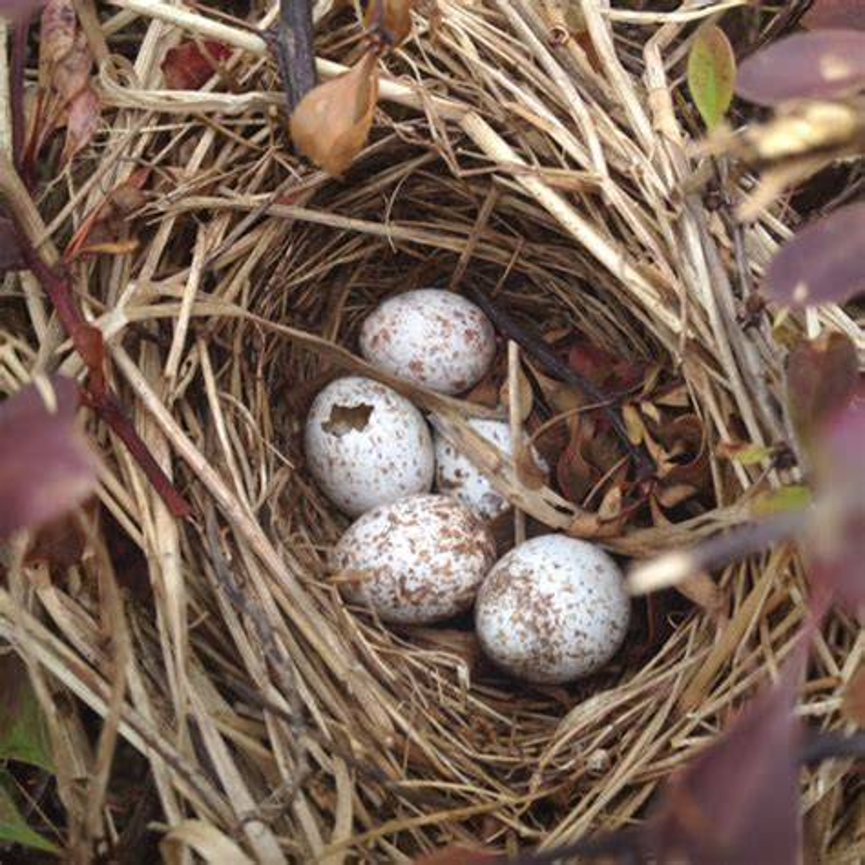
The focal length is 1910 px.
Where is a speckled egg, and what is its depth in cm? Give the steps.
Position in the image: (416, 559)
Edge pixels: (336, 566), (493, 546)
Size in pixels = sqrt((493 - 336)^2 + (566 - 546)^2) = 158 px
Actual size: about 2.0 cm
Distance from the camera = focal length * actual size / size in pixels = 1910 * 2.0 / 158 = 24.2 cm
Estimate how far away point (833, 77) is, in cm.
15.7
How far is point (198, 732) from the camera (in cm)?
20.6
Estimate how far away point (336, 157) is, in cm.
20.8
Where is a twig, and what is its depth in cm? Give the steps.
Position in the image: (561, 373)
Edge pixels: (468, 285), (654, 466)
Size in pixels = sqrt((654 - 468)^2 + (466 - 285)^2) = 260 px
Actual size: about 3.5 cm
Distance from the camera = focal length * actual size / size in pixels = 1910 * 3.5 / 260 = 25.7 cm
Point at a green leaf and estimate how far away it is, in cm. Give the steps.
Position in the image: (712, 73)
Edge pixels: (712, 26), (712, 128)
Size in pixels = 128 - 26 = 102 px
Actual size: about 1.1 cm
Distance from the camera = focal length * actual size / size in pixels = 1910 * 1.1 / 102 = 20.6 cm
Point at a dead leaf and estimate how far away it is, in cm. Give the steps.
Position in the image: (338, 117)
Edge pixels: (312, 161), (375, 53)
Size in pixels = sqrt((375 - 312)^2 + (161 - 53)^2) = 125 px
Actual size: about 1.3 cm
Distance from the camera = focal length * actual size / size in pixels = 1910 * 1.3 / 125 = 19.9 cm
